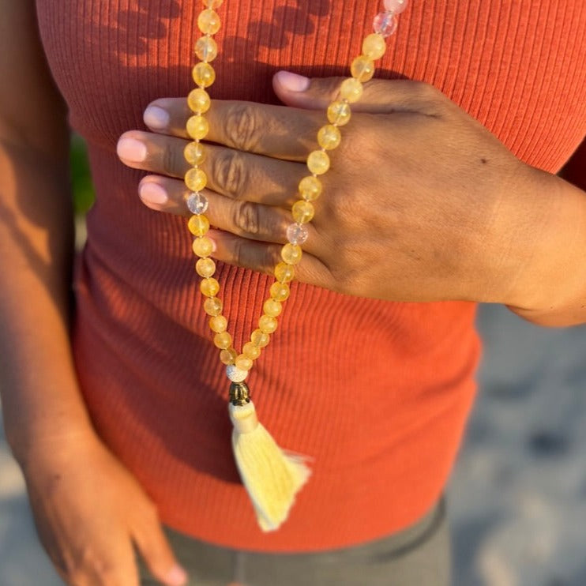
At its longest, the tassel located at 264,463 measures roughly six centimetres.
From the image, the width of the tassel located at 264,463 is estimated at three centimetres.
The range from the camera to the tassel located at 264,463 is forty-two centimetres.
